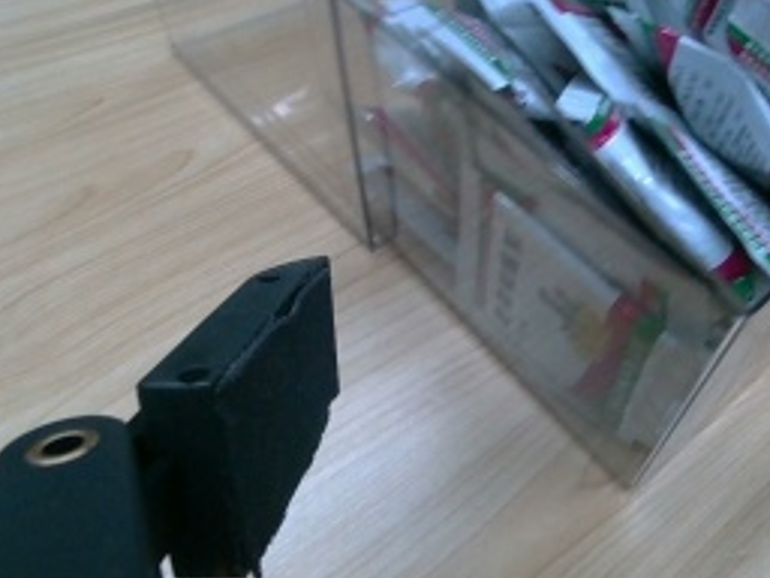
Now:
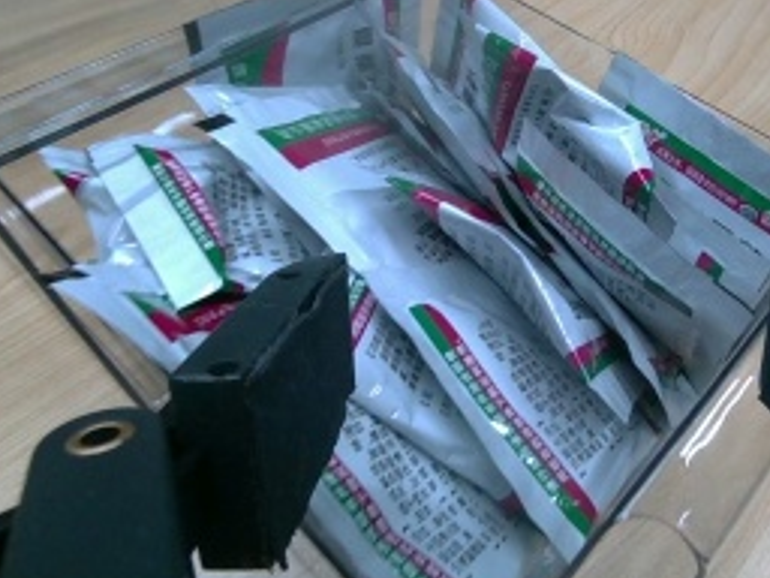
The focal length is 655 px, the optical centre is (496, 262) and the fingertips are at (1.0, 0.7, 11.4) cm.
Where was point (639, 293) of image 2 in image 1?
out of view
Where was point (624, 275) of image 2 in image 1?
out of view
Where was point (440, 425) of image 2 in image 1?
[676, 199]
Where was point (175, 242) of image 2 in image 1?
[466, 56]
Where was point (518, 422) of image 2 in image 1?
[734, 206]
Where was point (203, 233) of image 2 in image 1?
[487, 51]
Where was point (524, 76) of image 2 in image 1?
out of view
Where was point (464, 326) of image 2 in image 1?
[687, 142]
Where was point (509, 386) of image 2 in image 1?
[725, 185]
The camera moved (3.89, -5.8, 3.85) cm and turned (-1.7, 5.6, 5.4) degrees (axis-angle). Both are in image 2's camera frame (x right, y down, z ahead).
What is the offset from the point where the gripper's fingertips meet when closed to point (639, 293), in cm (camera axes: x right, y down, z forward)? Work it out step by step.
Match in image 1: out of view, so can't triangulate
Depth ≈ 15.2 cm
Right of the camera = (x - centre x) * depth / focal length = (639 - 496) * 15.2 / 655 = 3.3 cm
Down from the camera = (y - centre y) * depth / focal length = (293 - 262) * 15.2 / 655 = 0.7 cm
From the fingertips = (right, down, depth) - fingertips = (3.3, 0.7, 15.2) - (1.0, 0.7, 11.4) = (2.3, 0.0, 3.8) cm
Between the fingers? no
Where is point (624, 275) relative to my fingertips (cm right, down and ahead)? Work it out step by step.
Match in image 1: out of view, so can't triangulate
Depth ≈ 15.2 cm
Right of the camera = (x - centre x) * depth / focal length = (624 - 496) * 15.2 / 655 = 3.0 cm
Down from the camera = (y - centre y) * depth / focal length = (275 - 262) * 15.2 / 655 = 0.3 cm
From the fingertips = (right, down, depth) - fingertips = (3.0, 0.3, 15.2) - (1.0, 0.7, 11.4) = (2.0, -0.4, 3.8) cm
Between the fingers? no
